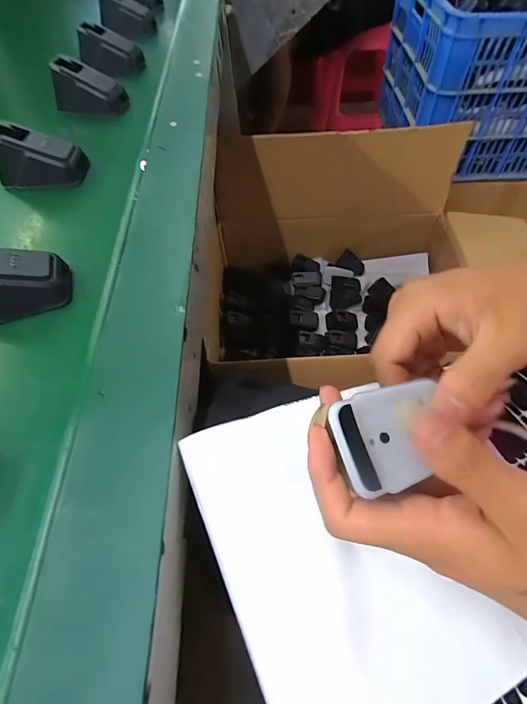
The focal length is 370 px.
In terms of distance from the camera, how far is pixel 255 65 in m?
0.78

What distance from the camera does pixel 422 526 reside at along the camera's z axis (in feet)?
0.49

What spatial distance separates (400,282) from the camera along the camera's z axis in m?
0.85

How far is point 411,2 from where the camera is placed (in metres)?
0.76

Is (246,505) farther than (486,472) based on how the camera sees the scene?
Yes

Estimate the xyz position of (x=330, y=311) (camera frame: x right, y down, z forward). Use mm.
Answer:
(147, -86, 785)

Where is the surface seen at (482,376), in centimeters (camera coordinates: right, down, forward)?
(10.5, 1.2, 17.1)

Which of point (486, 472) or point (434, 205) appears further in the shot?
point (434, 205)

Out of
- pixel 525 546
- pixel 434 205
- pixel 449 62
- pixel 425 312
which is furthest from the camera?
pixel 434 205

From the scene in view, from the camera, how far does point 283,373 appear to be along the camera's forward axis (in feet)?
2.00

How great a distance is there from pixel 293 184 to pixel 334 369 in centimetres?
37.9

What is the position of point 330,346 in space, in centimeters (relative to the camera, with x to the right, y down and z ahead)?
(13.8, -1.0, 73.5)

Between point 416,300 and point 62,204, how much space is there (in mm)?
341

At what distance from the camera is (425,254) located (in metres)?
0.85

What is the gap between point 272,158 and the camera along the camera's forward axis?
0.68 m

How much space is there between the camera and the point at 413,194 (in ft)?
2.41

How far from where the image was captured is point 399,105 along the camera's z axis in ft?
2.86

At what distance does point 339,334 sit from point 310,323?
0.06m

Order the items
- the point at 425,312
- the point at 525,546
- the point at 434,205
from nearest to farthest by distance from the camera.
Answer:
the point at 525,546, the point at 425,312, the point at 434,205

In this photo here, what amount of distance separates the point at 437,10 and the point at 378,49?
2.652ft

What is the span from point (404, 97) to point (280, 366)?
708mm

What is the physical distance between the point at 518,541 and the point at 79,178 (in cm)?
40.9

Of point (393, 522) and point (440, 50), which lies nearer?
point (393, 522)
